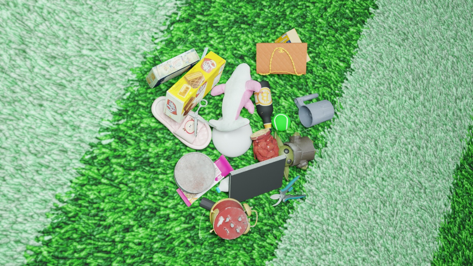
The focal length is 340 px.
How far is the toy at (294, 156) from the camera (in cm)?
121.5
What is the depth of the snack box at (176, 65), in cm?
104.7
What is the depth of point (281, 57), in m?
1.152
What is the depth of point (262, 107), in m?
1.167
